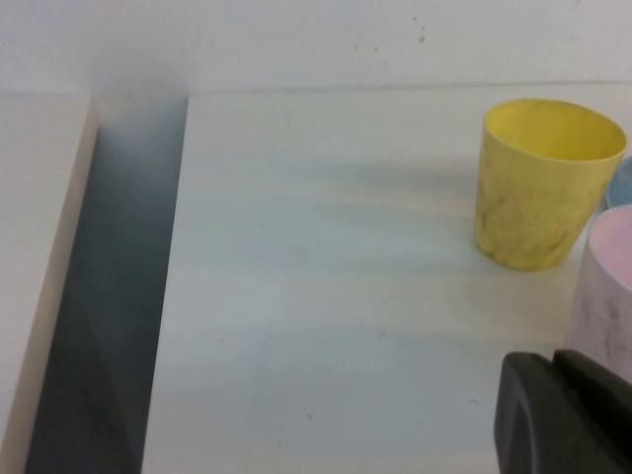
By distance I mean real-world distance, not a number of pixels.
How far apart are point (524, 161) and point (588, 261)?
8.6cm

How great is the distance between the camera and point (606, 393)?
0.092 meters

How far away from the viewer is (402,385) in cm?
30.7

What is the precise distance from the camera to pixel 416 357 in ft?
1.057

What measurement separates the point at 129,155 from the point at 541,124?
1.319 feet

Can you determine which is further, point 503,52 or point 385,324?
point 503,52

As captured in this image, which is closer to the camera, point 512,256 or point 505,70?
point 512,256

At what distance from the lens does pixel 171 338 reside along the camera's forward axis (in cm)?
33.0

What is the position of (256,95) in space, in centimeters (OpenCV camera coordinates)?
(-5.4, -14.4, 57.6)

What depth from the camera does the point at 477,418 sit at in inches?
11.52

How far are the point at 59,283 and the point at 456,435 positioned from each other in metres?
0.269

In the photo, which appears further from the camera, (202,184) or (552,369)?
(202,184)

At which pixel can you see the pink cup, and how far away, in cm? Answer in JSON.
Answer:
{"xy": [607, 286], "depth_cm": 24.7}

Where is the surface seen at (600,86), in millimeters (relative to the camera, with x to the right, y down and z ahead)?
(295, -162, 615)

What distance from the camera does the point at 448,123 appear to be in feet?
1.763

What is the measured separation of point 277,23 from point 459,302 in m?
0.323

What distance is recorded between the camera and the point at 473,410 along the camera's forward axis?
0.972ft

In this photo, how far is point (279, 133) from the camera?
516mm
